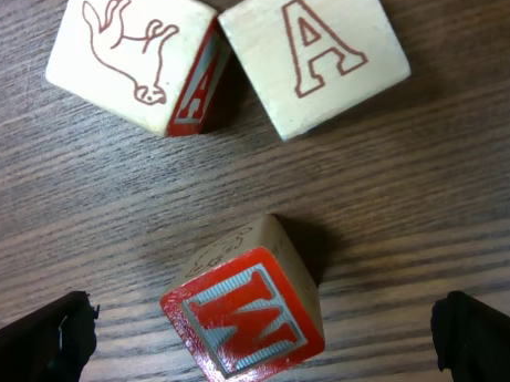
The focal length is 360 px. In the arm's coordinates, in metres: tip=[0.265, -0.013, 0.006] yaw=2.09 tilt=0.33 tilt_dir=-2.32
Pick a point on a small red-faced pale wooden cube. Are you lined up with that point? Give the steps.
Small red-faced pale wooden cube: at (241, 297)
Going straight down, the gripper lands at: (266, 310)
Offset right in the picture ~ -0.004 m
Offset up in the picture ~ 0.011 m
Picture right, in the arm's axes = (cos(yaw), sin(yaw)) = (cos(2.09), sin(2.09)) = (-0.496, 0.868)
Picture up, in the arm's axes = (-sin(yaw), cos(yaw)) = (-0.868, -0.496)
Move = offset right * picture right + offset up * picture up = -0.004 * (-0.496, 0.868) + 0.011 * (-0.868, -0.496) = (-0.008, -0.009) m
Target = tip + move = (0.265, -0.013) + (-0.008, -0.009) = (0.257, -0.022) m
Distance to move = sqrt((-0.008)**2 + (-0.009)**2) = 0.012 m
Lined up (within 0.02 m)? 0.012 < 0.02, so yes
